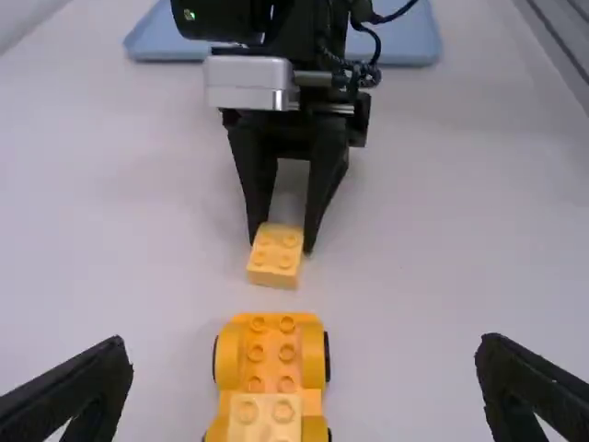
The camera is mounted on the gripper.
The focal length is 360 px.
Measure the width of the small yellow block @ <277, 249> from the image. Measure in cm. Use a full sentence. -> In reality, the small yellow block @ <277, 249> is 3.2cm wide.
